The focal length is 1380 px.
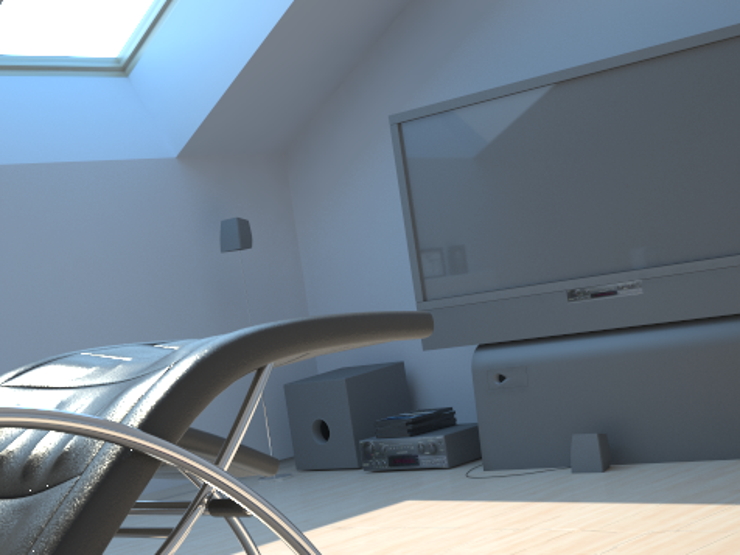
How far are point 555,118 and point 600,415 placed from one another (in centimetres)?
110

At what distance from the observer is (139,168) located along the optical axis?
6.15 m

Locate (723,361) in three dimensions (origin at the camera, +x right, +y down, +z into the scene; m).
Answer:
(1.21, 0.29, 4.76)

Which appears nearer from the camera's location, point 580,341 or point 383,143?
point 580,341

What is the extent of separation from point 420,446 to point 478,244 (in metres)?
0.89

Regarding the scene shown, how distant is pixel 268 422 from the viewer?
651 cm

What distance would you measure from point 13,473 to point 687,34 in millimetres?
3687

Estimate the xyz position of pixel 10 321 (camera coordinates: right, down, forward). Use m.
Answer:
(-1.47, 0.18, 5.57)

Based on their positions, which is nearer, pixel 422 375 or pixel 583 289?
pixel 583 289

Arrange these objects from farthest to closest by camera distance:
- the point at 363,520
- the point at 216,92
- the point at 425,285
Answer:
1. the point at 216,92
2. the point at 425,285
3. the point at 363,520

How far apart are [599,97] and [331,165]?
6.11 ft

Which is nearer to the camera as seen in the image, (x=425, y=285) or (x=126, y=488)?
(x=126, y=488)

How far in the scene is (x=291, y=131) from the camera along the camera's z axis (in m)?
6.66

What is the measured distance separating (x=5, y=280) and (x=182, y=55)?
1346mm

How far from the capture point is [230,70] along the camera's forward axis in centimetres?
600

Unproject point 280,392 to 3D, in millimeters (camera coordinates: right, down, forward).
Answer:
(-430, 553, 6596)

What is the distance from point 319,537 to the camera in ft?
14.4

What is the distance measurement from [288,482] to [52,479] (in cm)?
378

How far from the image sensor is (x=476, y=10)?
595 centimetres

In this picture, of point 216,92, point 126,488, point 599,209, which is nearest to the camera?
point 126,488

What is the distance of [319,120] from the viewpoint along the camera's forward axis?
6.63 meters

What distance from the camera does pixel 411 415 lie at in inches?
229

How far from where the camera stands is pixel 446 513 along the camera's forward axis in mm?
4482
